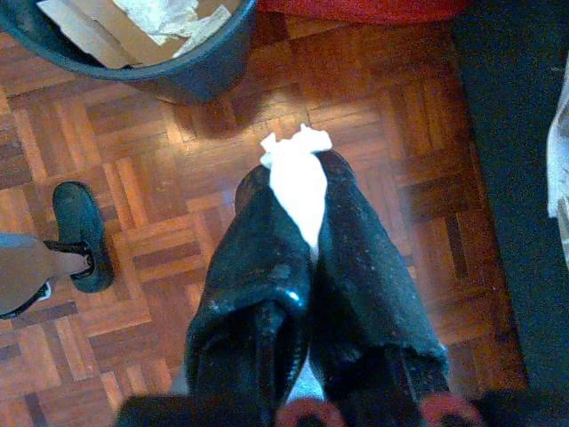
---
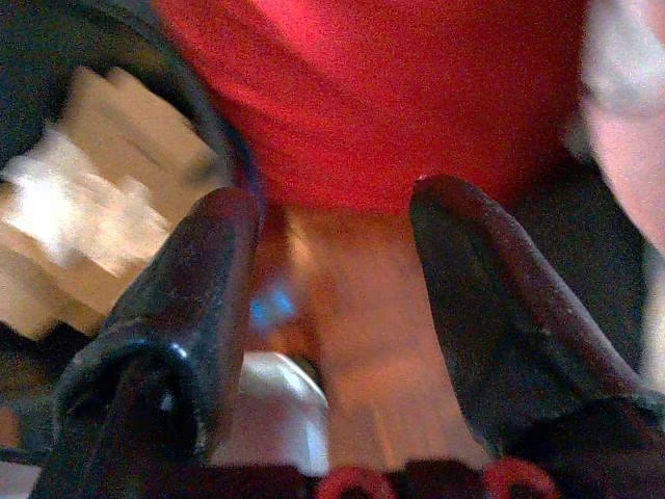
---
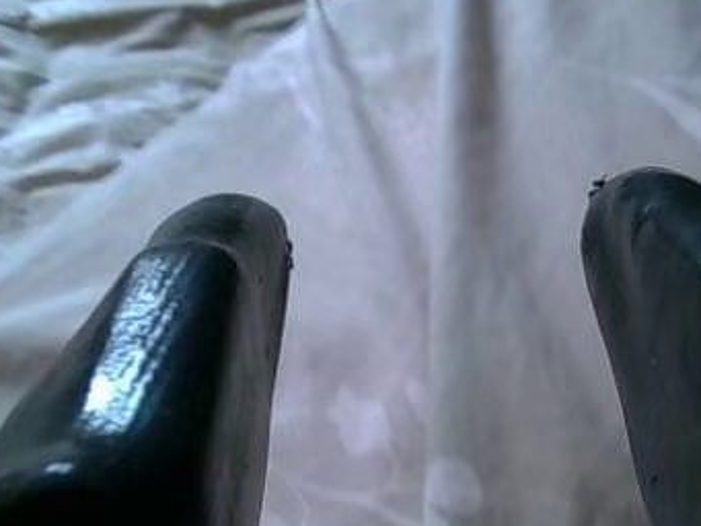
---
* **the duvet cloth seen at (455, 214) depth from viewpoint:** 0.327 m
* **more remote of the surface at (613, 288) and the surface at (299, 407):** The surface at (299, 407)
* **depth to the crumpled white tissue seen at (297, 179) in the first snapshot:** 0.066 m
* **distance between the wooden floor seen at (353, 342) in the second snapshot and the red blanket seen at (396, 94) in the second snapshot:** 0.352 m
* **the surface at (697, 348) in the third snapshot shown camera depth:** 0.066 m
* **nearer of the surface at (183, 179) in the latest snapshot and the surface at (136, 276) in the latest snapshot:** The surface at (136, 276) in the latest snapshot
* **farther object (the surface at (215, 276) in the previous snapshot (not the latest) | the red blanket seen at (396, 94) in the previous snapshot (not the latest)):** The red blanket seen at (396, 94) in the previous snapshot (not the latest)
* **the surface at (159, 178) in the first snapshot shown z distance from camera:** 0.637 m
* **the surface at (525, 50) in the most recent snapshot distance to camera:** 0.414 m
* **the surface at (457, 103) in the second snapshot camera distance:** 0.315 m
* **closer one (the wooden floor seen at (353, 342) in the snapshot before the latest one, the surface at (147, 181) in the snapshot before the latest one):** The surface at (147, 181) in the snapshot before the latest one
